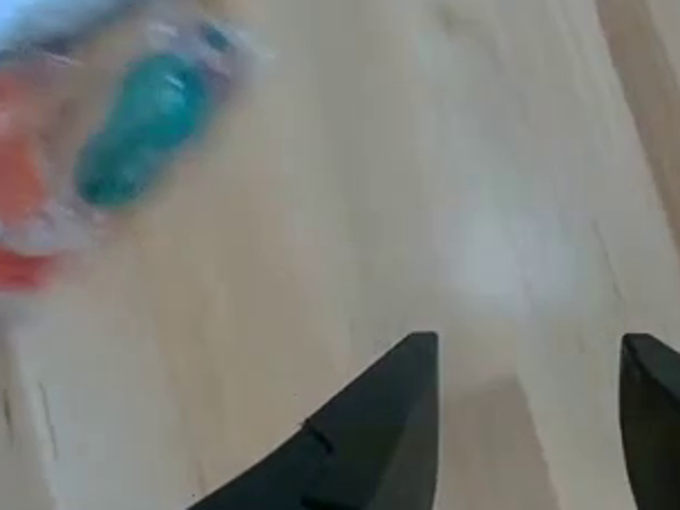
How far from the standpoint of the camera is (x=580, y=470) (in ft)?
0.527

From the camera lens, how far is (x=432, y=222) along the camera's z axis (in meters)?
0.176

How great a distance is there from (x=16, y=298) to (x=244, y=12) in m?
0.098

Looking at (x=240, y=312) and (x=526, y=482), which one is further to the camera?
(x=240, y=312)

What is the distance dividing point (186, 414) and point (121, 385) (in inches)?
0.81

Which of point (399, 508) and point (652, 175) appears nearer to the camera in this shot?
point (399, 508)

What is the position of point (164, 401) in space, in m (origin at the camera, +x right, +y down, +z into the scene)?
(-0.045, 0.038, 0.203)

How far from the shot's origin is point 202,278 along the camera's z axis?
0.200 meters

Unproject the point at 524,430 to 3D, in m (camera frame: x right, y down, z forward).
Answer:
(0.043, 0.041, 0.166)

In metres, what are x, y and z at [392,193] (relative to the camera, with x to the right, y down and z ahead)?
(0.013, -0.015, 0.180)

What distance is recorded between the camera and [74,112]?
214mm

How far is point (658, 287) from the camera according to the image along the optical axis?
0.508ft

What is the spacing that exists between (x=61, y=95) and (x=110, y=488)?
0.352 ft

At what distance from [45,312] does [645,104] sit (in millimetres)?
168

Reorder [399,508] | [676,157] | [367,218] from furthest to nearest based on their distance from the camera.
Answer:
1. [367,218]
2. [676,157]
3. [399,508]

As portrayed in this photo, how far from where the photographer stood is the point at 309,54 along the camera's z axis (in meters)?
0.189

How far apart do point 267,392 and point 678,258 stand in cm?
10.6

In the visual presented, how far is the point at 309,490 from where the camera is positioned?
6.3 cm

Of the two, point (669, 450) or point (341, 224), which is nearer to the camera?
point (669, 450)

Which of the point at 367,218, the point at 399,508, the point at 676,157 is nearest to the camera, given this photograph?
the point at 399,508

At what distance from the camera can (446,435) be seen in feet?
0.568

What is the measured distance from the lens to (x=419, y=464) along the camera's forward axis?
82 millimetres

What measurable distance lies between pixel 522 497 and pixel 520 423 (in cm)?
1.7
